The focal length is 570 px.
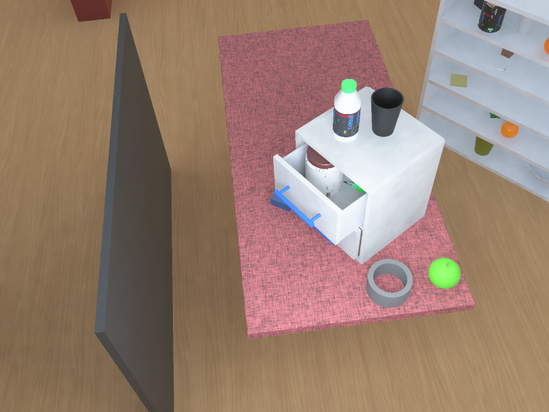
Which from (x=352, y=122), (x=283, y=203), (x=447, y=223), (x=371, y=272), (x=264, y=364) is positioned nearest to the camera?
(x=352, y=122)

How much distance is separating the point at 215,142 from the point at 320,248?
49.48 inches

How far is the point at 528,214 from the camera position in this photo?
7.239ft

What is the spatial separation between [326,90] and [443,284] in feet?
2.43

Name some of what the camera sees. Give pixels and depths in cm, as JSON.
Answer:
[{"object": "bottle", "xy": [346, 112], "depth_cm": 115.7}, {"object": "cup", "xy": [386, 116], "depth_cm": 117.3}]

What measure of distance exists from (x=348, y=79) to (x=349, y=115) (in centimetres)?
7.1

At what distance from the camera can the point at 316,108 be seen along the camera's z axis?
5.540 ft

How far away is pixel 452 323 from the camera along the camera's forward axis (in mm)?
1944

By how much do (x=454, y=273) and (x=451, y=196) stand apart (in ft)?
3.55

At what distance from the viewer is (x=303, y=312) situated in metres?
1.28

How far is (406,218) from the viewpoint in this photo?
1.36m

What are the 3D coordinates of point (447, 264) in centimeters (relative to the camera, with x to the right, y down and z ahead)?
(38.5, 13.0, 125.9)

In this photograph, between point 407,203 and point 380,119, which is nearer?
point 380,119

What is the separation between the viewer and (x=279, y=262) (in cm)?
136.7

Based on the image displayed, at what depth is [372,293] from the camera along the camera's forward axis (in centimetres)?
127.3

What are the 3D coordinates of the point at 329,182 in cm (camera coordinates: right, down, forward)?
(12.2, -5.2, 125.1)

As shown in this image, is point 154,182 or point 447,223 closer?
point 154,182

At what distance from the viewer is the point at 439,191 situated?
90.41 inches
